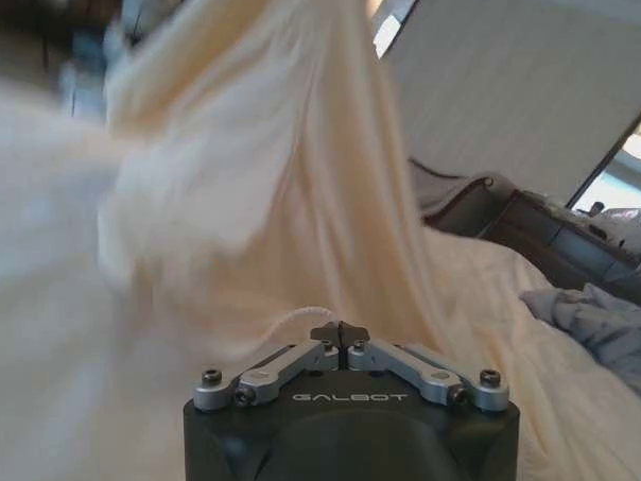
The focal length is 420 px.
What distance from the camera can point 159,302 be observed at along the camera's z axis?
0.285 meters

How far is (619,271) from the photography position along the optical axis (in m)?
2.501

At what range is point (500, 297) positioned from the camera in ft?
2.771

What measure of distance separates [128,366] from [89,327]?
0.035m

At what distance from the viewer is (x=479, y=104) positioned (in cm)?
366.4

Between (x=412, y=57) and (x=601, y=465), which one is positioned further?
(x=412, y=57)

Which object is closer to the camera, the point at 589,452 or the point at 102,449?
the point at 102,449

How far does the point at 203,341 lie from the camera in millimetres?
280

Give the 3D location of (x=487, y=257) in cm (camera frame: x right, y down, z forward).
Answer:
(47.5, 4.8, 118.4)

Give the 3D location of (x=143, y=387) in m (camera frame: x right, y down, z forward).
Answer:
(-0.098, 0.082, 0.229)

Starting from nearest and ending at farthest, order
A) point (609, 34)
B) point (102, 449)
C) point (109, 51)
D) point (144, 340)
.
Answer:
1. point (102, 449)
2. point (144, 340)
3. point (109, 51)
4. point (609, 34)

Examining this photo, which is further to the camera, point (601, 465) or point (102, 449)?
point (601, 465)

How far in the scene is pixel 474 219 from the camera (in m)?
3.196

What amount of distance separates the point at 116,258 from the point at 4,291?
73 millimetres

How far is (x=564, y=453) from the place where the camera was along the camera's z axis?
1.356 ft

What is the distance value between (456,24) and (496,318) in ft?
13.080

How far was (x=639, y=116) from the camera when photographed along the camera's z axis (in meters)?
2.879

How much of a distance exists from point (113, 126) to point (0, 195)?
0.141 metres

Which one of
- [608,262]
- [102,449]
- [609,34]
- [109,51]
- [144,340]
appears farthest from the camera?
[609,34]

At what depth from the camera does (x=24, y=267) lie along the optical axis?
0.833 feet

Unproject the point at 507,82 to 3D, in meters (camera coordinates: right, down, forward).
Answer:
(1.595, -1.349, 3.528)

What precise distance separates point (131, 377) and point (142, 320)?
46mm

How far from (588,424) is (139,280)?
53.0 centimetres
